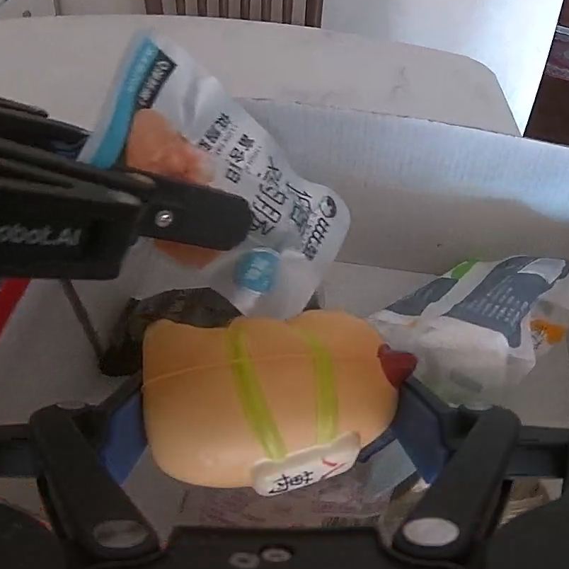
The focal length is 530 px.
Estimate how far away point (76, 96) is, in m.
0.471
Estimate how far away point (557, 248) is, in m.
0.285
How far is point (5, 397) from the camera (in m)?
0.179
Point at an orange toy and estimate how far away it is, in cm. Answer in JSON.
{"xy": [267, 405], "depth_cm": 11.1}
